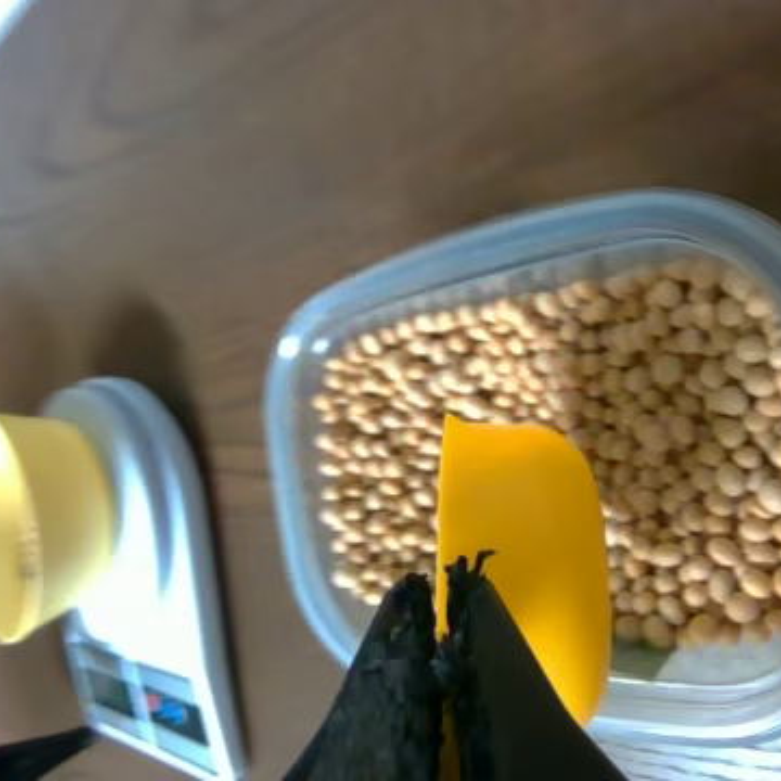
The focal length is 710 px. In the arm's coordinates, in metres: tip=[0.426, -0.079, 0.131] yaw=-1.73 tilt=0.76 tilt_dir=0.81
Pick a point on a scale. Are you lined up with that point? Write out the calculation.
Scale: pixel (144, 628)
Going straight down, the gripper lands at: (670, 521)
Offset right in the image ≈ -0.295 m
Offset up in the image ≈ -0.105 m
Image right, in the arm's axes = (cos(yaw), sin(yaw)) = (cos(-1.73), sin(-1.73)) = (-0.159, -0.987)
Image up, in the arm's axes = (-sin(yaw), cos(yaw)) = (0.987, -0.159)
Move = offset right × image right + offset up × image up = -0.295 × (-0.159, -0.987) + (-0.105) × (0.987, -0.159) = (-0.057, 0.308) m
New position = tip + move = (0.426, -0.079) + (-0.057, 0.308) = (0.369, 0.229) m
Length of the move = √((-0.057)² + 0.308²) = 0.313 m
Lined up (within 0.02 m)? 0.313 ≥ 0.02, so no
